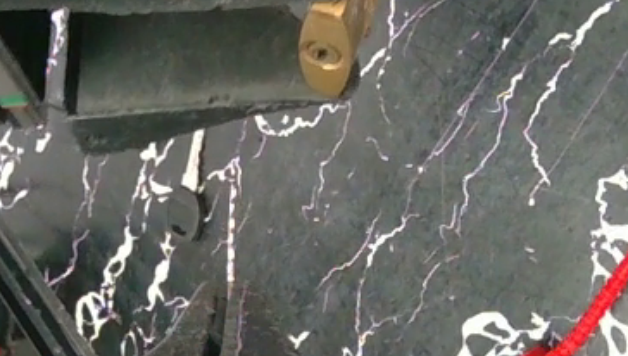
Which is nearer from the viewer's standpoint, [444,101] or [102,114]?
[102,114]

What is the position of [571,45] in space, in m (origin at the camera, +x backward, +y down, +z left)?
(-0.267, -0.045, -0.089)

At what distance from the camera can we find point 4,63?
0.170m

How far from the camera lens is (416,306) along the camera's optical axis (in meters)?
0.313

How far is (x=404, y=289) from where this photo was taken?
31.6 centimetres

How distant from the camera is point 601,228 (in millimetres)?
264

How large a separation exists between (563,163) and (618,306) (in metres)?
0.053

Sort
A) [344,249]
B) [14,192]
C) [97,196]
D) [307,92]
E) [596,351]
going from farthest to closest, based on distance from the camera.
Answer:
1. [14,192]
2. [97,196]
3. [344,249]
4. [596,351]
5. [307,92]

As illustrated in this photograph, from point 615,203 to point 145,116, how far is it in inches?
6.42

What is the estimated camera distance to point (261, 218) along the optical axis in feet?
1.195

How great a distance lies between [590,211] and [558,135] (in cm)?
2.9

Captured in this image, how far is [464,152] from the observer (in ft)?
0.967

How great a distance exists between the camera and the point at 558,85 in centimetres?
27.1

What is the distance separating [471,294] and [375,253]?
47 millimetres

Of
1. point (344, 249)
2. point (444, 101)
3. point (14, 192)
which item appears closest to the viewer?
point (444, 101)

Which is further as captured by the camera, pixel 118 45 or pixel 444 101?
pixel 444 101

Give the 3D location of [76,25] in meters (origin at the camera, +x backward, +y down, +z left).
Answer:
(-0.198, -0.041, 0.064)

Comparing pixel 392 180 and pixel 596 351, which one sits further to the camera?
pixel 392 180

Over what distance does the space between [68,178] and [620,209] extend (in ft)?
1.088

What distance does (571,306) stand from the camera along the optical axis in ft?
0.893

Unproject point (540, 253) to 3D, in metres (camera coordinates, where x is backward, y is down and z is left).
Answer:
(-0.278, 0.028, -0.083)

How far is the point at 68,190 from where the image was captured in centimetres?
46.7

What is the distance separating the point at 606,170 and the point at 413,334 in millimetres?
104
